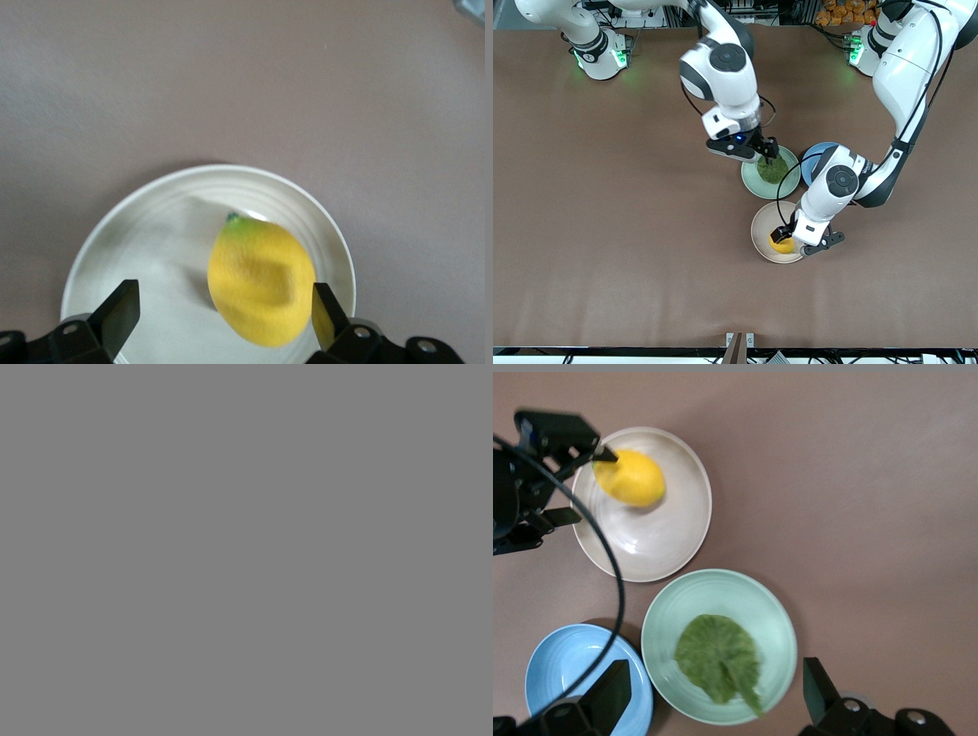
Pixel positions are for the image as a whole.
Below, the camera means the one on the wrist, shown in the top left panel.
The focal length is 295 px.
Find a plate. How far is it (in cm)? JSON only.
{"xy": [137, 243], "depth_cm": 19.6}
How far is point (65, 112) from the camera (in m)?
0.190
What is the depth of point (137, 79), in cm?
19.9
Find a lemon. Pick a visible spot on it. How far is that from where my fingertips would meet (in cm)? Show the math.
Where the fingertips would meet: pixel (226, 296), depth: about 16.4 cm
Lemon: pixel (260, 280), depth: about 16.8 cm
Forward = object depth - fingertip depth = 16.8 - 16.4 = 0.4 cm
Right of the fingertips: about 2.0 cm
Down from the fingertips: about -0.7 cm
Straight-line distance = sqrt(forward^2 + right^2 + down^2) = sqrt(0.4^2 + 2.0^2 + (-0.7)^2) = 2.2 cm
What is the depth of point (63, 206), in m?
0.194
